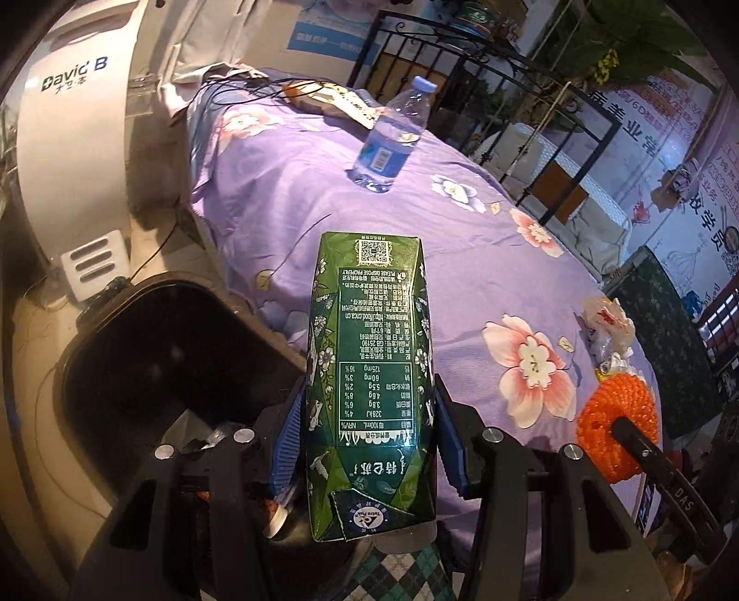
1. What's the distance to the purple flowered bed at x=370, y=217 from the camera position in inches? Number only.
12.8
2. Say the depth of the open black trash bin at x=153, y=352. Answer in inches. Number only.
10.0
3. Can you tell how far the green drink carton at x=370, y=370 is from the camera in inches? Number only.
3.8
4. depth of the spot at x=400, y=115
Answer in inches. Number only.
12.4
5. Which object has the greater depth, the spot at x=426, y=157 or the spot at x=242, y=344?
spot at x=426, y=157
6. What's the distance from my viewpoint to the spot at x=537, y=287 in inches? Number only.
16.4
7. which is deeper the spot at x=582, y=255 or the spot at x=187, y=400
spot at x=582, y=255
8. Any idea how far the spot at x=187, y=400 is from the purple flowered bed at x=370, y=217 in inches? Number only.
16.0
